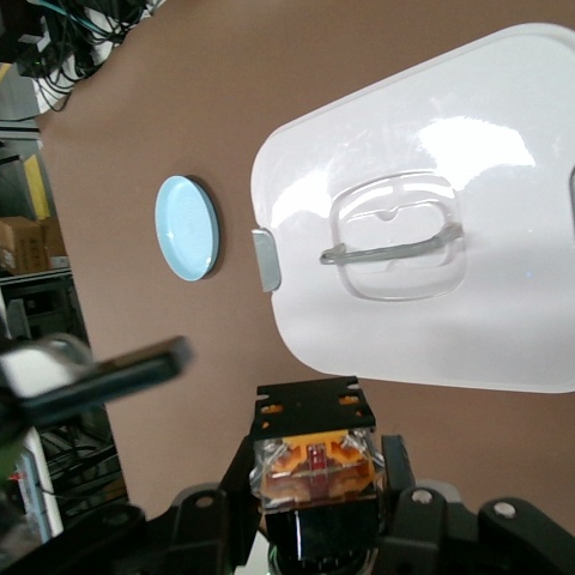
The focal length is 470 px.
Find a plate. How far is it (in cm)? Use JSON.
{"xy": [185, 212], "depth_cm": 82.0}
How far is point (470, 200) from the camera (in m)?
0.319
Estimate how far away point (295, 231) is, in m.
0.434
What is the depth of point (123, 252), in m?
1.035
